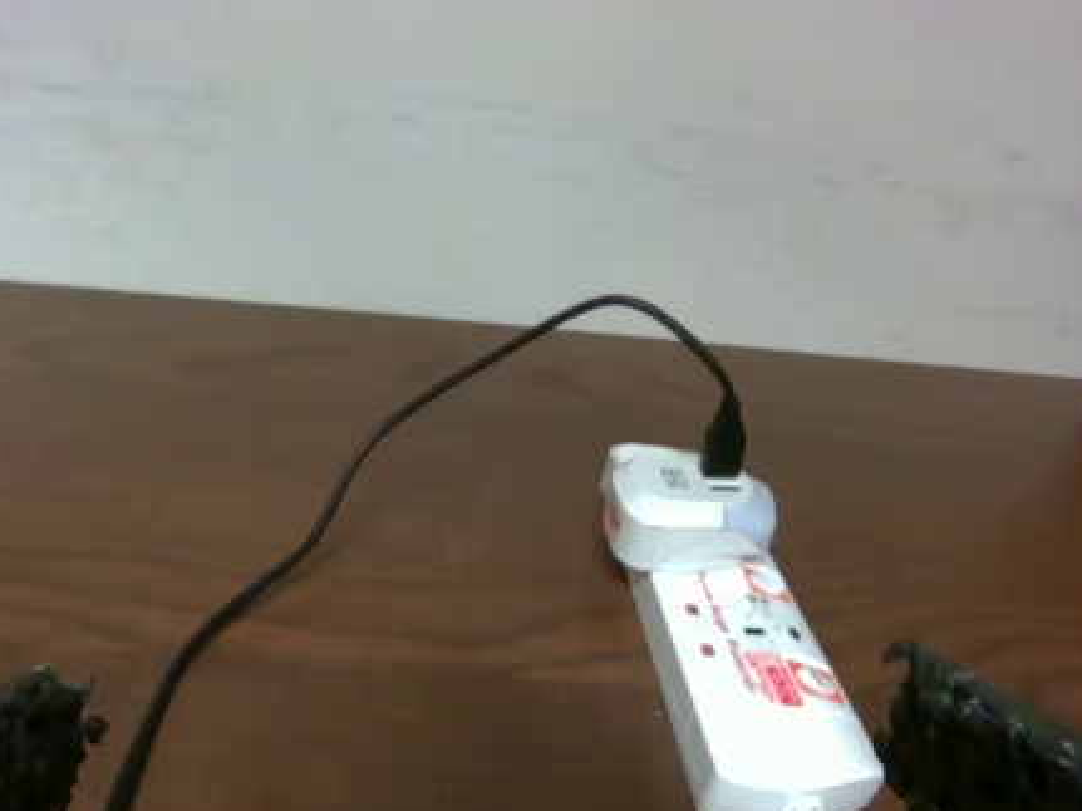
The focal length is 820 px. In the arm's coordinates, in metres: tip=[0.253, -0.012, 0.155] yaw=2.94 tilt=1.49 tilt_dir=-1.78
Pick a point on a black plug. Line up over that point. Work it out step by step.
Black plug: pixel (726, 430)
Going straight down, the gripper lands: below the image
Gap right in the image ≈ 0.117 m
Gap up in the image ≈ 0.245 m
Image right, in the arm's axes = (cos(yaw), sin(yaw)) = (cos(2.94), sin(2.94)) = (-0.980, 0.200)
Image up, in the arm's axes = (-sin(yaw), cos(yaw)) = (-0.200, -0.980)
Move = gap right · image right + gap up · image up = 0.117 · (-0.980, 0.200) + 0.245 · (-0.200, -0.980) = (-0.164, -0.217) m
Goal = tip + move = (0.253, -0.012) + (-0.164, -0.217) = (0.089, -0.229) m
Distance to move = √((-0.164)² + (-0.217)²) = 0.272 m
Already lined up (within 0.02 m)? 0.272 ≥ 0.02, so no
